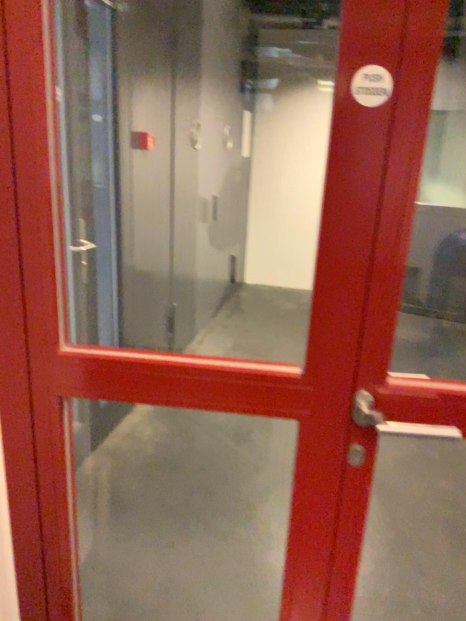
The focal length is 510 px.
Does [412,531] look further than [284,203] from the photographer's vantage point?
Yes

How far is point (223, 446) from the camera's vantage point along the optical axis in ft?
8.74

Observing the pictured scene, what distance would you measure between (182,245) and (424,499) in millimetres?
2170

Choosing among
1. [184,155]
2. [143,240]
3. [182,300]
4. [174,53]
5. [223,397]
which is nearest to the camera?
[223,397]

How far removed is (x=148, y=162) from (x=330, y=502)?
2.19m

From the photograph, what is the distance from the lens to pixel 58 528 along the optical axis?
1.13 metres

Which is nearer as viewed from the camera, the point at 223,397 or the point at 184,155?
the point at 223,397

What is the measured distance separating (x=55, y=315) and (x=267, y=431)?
6.64ft

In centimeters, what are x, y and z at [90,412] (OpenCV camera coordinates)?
(-66, 51, 239)

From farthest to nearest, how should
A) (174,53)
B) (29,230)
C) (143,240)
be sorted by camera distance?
(174,53)
(143,240)
(29,230)

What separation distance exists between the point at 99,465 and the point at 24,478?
1397 mm

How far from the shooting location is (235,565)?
6.34ft

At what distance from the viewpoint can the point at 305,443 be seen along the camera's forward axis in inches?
39.8

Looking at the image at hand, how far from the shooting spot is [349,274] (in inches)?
34.8

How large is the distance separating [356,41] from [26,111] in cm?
55

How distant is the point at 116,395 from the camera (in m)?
1.01

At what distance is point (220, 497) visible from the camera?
7.54ft

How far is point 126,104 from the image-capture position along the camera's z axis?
2586 millimetres

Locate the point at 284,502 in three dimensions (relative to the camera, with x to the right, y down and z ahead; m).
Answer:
(0.23, 0.87, 2.27)

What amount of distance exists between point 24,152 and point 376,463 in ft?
7.65

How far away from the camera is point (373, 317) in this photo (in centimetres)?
89

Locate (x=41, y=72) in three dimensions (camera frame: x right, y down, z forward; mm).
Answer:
(-324, -392, 874)

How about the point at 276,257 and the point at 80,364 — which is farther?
the point at 276,257
